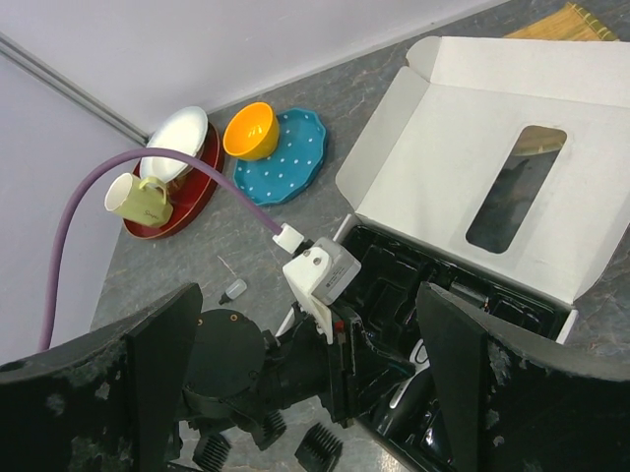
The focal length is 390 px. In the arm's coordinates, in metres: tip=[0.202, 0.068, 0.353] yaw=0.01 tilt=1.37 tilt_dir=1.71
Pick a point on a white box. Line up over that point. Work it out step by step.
White box: at (418, 172)
Going straight down, the gripper lands at: (465, 374)
Error right in the image ≈ -0.012 m
Error up in the image ≈ 0.236 m
Image right, in the arm's axes = (cos(yaw), sin(yaw)) = (cos(0.01), sin(0.01)) = (1.000, 0.010)
Image up, in the arm's axes = (-sin(yaw), cos(yaw)) = (-0.010, 1.000)
Move = error right * image right + error up * image up = -0.012 * (1.000, 0.010) + 0.236 * (-0.010, 1.000) = (-0.014, 0.236) m
Target = tip + move = (0.202, 0.068) + (-0.014, 0.236) = (0.188, 0.304) m
Distance to move = sqrt((-0.014)^2 + 0.236^2) = 0.236 m
Lined up before moving (within 0.02 m)? 0.236 >= 0.02, so no
